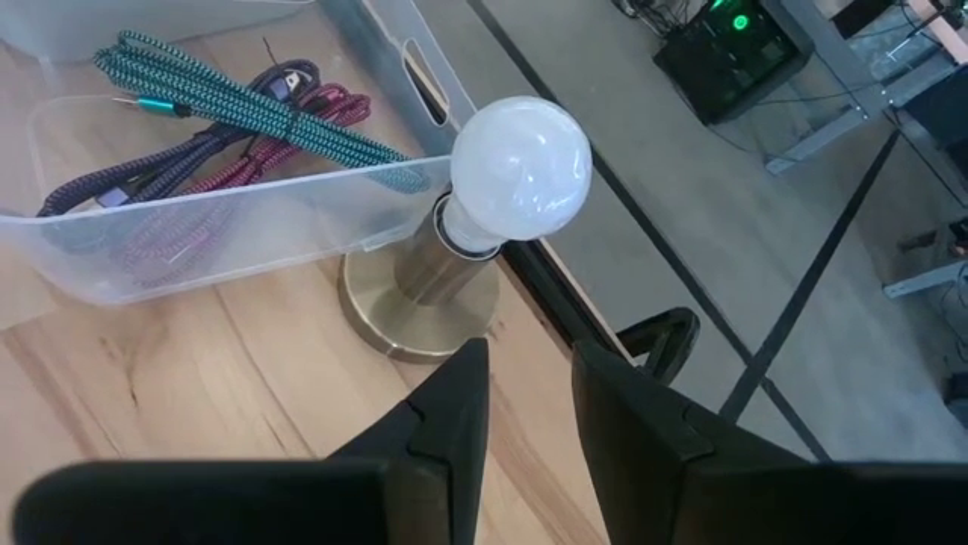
Q1. If this image were a map with north pointing up, which of the light bulb or the white bulb lamp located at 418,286 would lie further north?
A1. The light bulb

Q2. Which border of the frame, right or left, lies furthest from the white bin located at 321,212?
A2. Right

Q3. Is the right half of the image free of the part of the white bin located at 321,212?
A3. Yes

